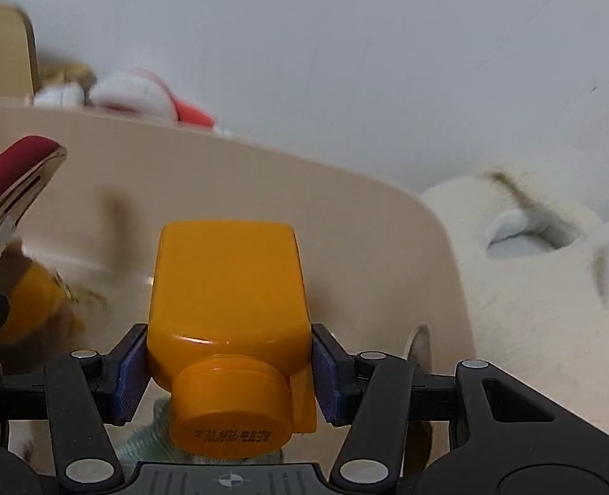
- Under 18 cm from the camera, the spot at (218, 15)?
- no
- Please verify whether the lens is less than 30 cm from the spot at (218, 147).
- yes
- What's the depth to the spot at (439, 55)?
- ~33.9 cm
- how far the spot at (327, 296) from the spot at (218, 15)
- ~24.7 cm
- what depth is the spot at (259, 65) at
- ~37.3 cm
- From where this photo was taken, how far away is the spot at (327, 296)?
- ~28.5 cm
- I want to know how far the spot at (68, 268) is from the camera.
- ~29.1 cm
